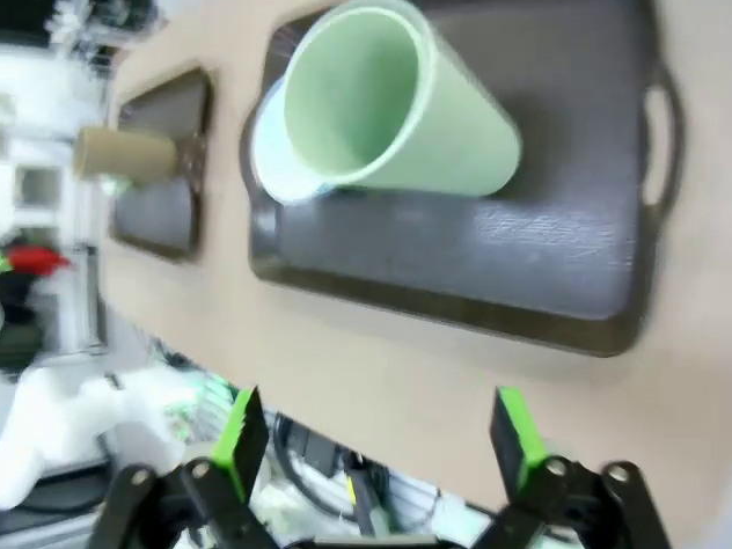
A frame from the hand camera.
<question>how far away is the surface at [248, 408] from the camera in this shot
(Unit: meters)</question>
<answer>0.139 m or so.</answer>
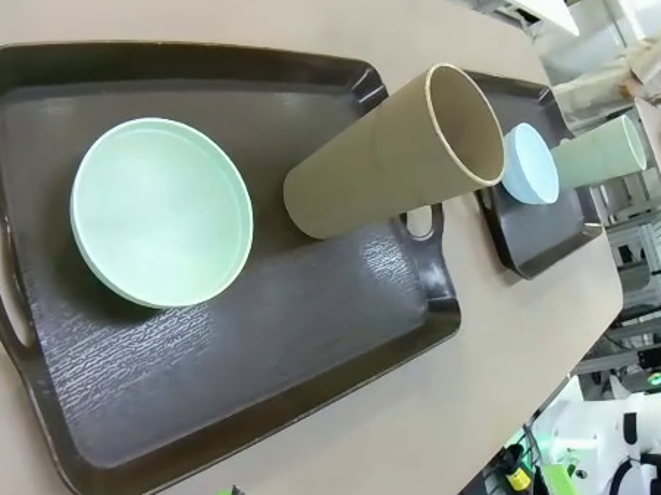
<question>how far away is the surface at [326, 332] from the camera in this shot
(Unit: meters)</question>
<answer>0.452 m or so.</answer>
